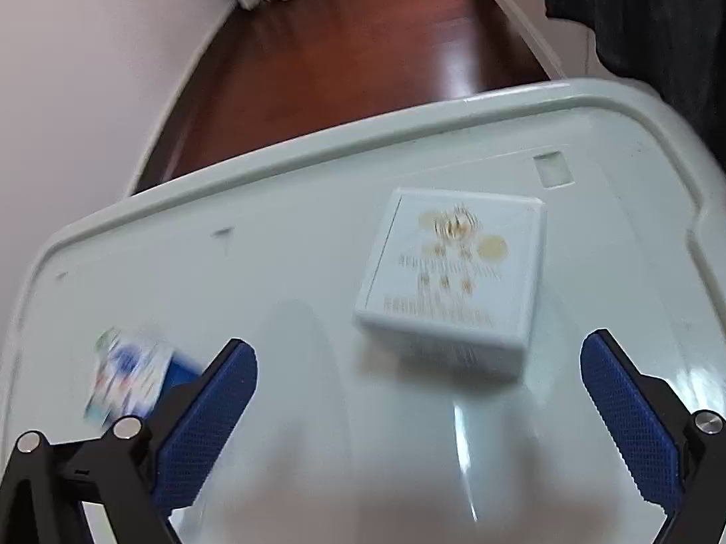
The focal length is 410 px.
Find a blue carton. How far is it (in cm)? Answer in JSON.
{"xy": [132, 375], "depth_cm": 15.7}
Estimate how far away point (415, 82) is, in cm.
97.4
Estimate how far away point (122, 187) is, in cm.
79.5
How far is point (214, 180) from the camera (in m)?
0.288
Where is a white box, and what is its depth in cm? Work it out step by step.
Location: (454, 279)
Endpoints: (367, 266), (537, 292)
Span in pixels = sqrt((537 - 367)^2 + (292 - 266)^2) = 172 px
Physical span: about 6.0 cm
Depth = focal length * physical span / span in pixels = 410 * 6.0 / 172 = 14.3 cm
